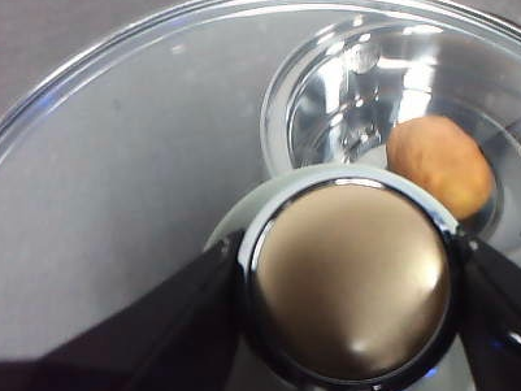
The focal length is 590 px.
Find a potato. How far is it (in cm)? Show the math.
Position in the image: (430, 150)
Opposite edges: (395, 126), (490, 195)
Size in the image = √((490 − 395)² + (195 − 126)²) = 117 px
True size ≈ 8.7 cm
Distance = focal length × true size / size in the image = 590 × 8.7 / 117 = 43.9 cm
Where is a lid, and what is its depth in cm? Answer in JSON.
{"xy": [103, 182], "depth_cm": 52.2}
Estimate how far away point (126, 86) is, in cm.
56.8
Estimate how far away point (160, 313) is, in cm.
9.2
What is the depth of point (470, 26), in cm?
24.7
